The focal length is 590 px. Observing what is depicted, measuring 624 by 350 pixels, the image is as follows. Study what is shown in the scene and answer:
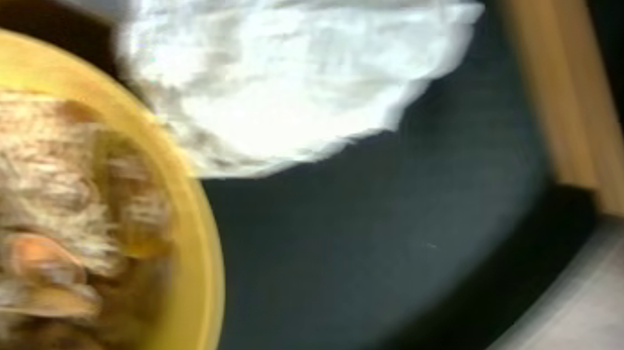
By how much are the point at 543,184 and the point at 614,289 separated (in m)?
0.047

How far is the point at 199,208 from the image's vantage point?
0.151m

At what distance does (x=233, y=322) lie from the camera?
189 millimetres

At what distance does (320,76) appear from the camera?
0.421 ft

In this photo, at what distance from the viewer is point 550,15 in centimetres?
18.5

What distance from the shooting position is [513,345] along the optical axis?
0.669 ft

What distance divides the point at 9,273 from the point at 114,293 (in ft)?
0.092

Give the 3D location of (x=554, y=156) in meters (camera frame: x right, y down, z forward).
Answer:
(0.081, -0.006, 0.200)

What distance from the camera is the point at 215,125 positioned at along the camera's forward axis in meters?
0.136

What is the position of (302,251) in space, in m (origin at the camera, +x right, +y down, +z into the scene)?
(-0.003, 0.025, 0.191)

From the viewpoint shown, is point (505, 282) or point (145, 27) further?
point (505, 282)

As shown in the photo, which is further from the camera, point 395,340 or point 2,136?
point 395,340

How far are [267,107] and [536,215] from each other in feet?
0.373

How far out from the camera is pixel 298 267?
19.1 cm

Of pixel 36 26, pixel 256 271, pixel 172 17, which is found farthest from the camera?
pixel 256 271

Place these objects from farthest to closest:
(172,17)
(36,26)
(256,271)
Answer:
(256,271)
(36,26)
(172,17)

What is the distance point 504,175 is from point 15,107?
151 mm

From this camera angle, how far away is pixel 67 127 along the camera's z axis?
0.160 m

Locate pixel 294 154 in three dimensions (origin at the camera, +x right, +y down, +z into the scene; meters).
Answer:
(-0.004, -0.005, 0.146)

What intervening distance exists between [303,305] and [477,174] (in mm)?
72

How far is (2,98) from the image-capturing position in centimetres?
15.6

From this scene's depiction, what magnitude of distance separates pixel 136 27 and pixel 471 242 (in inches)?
5.04

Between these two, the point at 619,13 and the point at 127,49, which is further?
the point at 619,13
